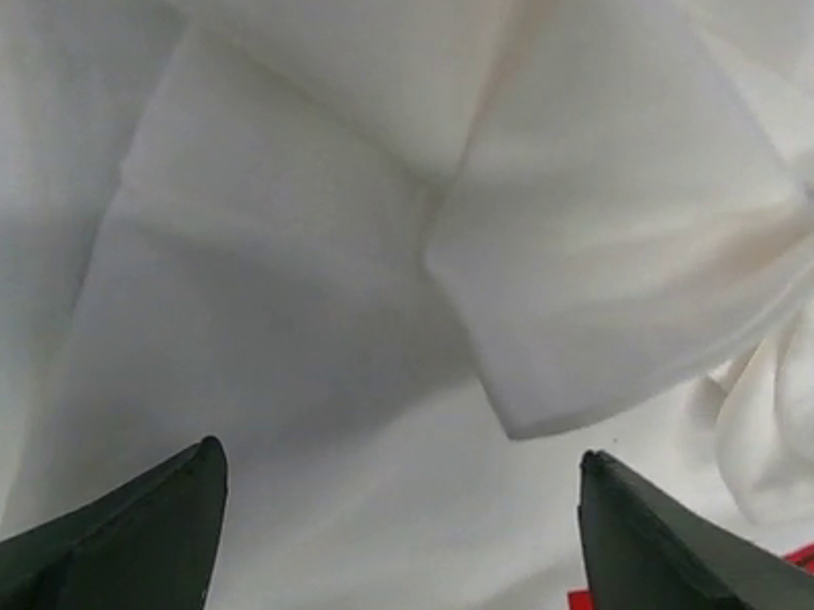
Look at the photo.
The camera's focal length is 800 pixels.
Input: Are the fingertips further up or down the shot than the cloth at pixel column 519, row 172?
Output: down
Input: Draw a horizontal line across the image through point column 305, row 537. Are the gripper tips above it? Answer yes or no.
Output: yes
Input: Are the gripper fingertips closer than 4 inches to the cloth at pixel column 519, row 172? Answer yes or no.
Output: yes
